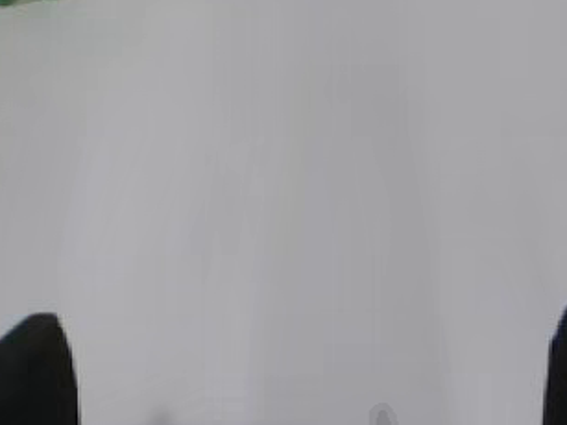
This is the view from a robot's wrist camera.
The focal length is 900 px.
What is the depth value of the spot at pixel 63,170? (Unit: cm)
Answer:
Close to 30.5cm.
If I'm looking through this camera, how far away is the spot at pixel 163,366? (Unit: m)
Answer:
I'd say 0.268m.
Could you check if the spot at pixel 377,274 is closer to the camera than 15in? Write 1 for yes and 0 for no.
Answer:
1
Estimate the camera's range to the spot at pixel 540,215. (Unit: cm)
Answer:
Approximately 29.6cm.
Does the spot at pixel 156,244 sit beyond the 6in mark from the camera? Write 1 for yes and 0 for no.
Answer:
1
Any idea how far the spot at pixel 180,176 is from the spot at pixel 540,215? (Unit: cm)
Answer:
~12.0cm
